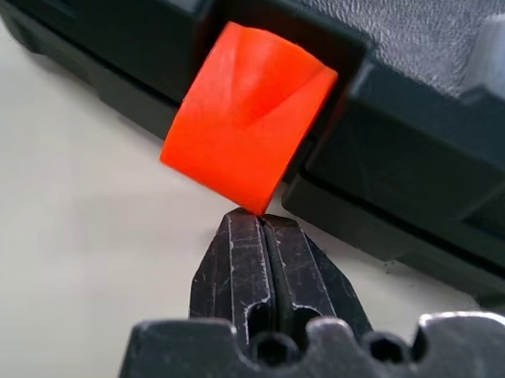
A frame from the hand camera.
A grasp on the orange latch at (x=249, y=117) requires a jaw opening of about 2.7 centimeters.
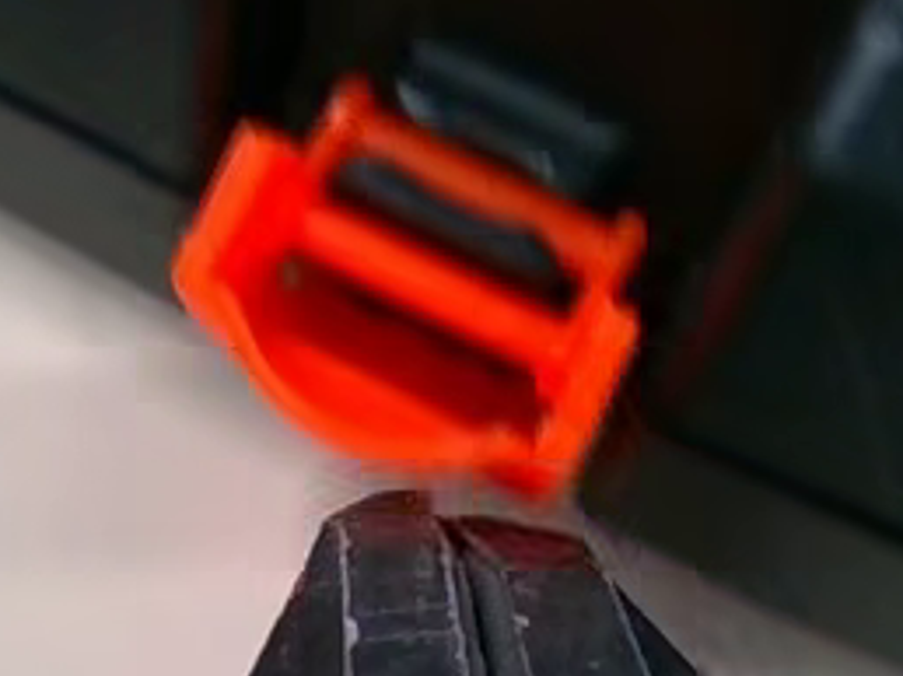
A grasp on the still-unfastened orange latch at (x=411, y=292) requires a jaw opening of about 2.9 centimeters.
